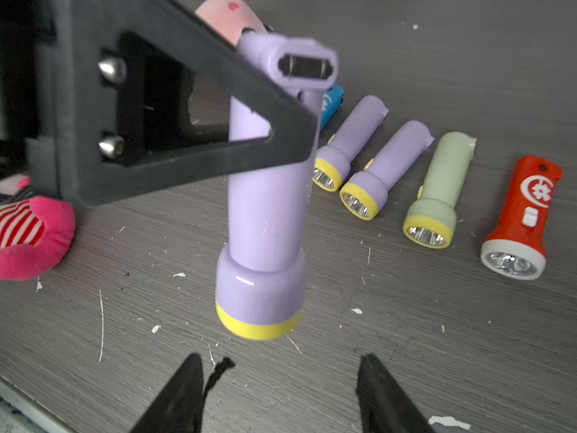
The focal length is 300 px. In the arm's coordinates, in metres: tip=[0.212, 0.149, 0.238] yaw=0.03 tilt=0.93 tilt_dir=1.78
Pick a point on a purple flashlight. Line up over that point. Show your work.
Purple flashlight: at (268, 205)
Spot straight below the gripper: (342, 356)
Gap right in the picture ≈ -0.003 m
Gap up in the picture ≈ 0.045 m
Picture right, in the arm's axes = (cos(yaw), sin(yaw)) = (cos(0.03), sin(0.03)) = (1.000, 0.030)
Picture up, in the arm's axes = (-sin(yaw), cos(yaw)) = (-0.030, 1.000)
Move = gap right × picture right + gap up × picture up = -0.003 × (1.000, 0.030) + 0.045 × (-0.030, 1.000) = (-0.004, 0.045) m
New position = tip + move = (0.212, 0.149) + (-0.004, 0.045) = (0.208, 0.194) m
Length of the move = √((-0.004)² + 0.045²) = 0.045 m
Lined up already (within 0.02 m)? 0.045 ≥ 0.02, so no
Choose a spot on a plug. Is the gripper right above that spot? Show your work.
Plug: at (306, 66)
Spot straight below the gripper: (342, 356)
Gap right in the picture ≈ 0.014 m, after correcting for the viewing angle (in raw pixels, the point is left of the landing spot)
Gap up in the picture ≈ 0.077 m
Picture right, in the arm's axes = (cos(yaw), sin(yaw)) = (cos(0.03), sin(0.03)) = (1.000, 0.030)
Picture up, in the arm's axes = (-sin(yaw), cos(yaw)) = (-0.030, 1.000)
Move = gap right × picture right + gap up × picture up = 0.014 × (1.000, 0.030) + 0.077 × (-0.030, 1.000) = (0.012, 0.077) m
New position = tip + move = (0.212, 0.149) + (0.012, 0.077) = (0.224, 0.226) m
Length of the move = √(0.012² + 0.077²) = 0.078 m
Lined up (within 0.02 m)? 0.078 ≥ 0.02, so no
